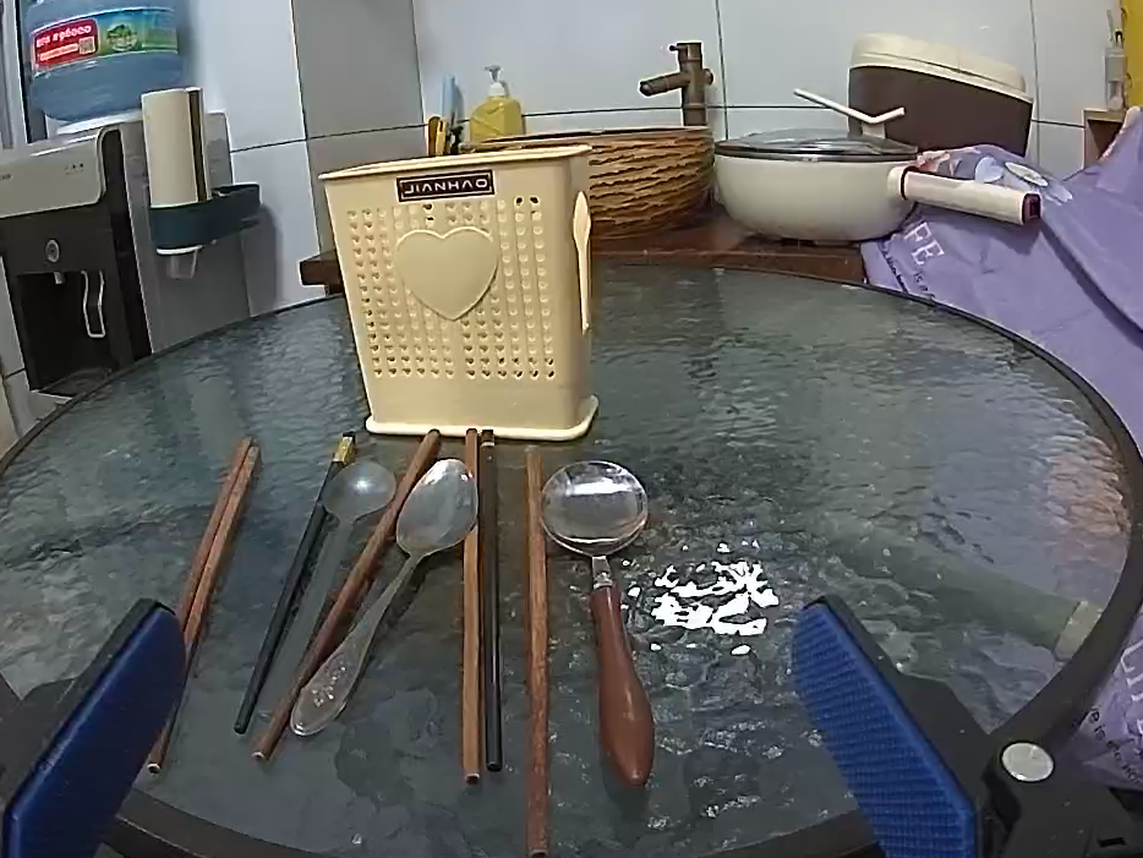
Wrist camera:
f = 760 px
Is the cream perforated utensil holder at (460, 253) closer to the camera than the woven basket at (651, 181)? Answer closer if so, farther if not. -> closer
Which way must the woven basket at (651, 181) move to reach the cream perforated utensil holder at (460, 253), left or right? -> left
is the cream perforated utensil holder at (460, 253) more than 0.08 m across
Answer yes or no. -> Yes
